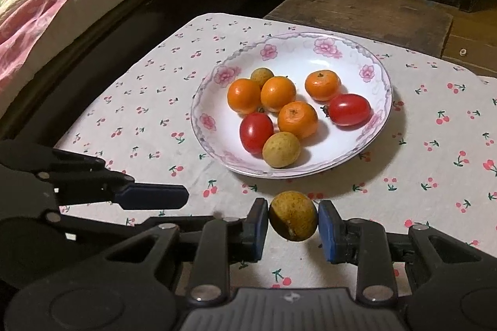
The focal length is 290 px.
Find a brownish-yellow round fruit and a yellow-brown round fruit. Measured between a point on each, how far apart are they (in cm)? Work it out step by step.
Brownish-yellow round fruit: at (261, 75), depth ≈ 29.4 cm
Yellow-brown round fruit: at (291, 210), depth ≈ 13.8 cm
Offset in the image plane ≈ 10.3 cm
Depth offset = 29.4 - 13.8 = 15.6 cm
Distance = √(offset in the image plane² + depth offset²) = √(10.3² + 15.6²) = 18.7 cm
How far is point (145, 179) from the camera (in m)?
0.27
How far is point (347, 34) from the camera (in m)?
0.39
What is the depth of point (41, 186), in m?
0.11
